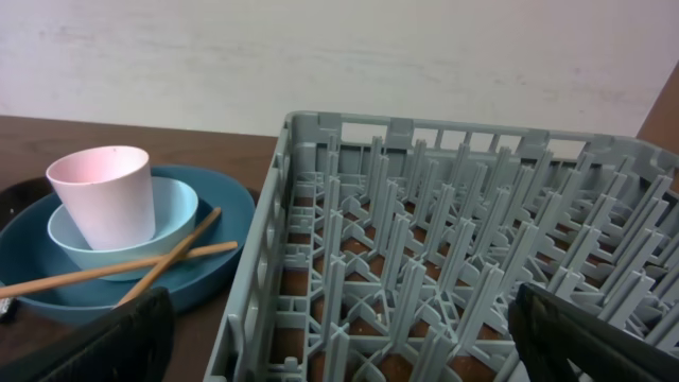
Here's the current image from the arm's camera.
Depth-wise, along the approach, the pink cup lies in front of the fingers by 17.6 centimetres.
The left/right displacement of the small pale bowl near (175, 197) relative to the tool tip is 17.0 centimetres to the left.
Measured against the claw, the pink cup lies left.
The z-distance from the camera to the small pale bowl is 35.9 centimetres.
The lateral shift required before the jaws line up with the blue plate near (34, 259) is 25.3 centimetres to the left.
In the pointing direction, the distance still to close between the jaws and the blue plate is 16.1 centimetres.
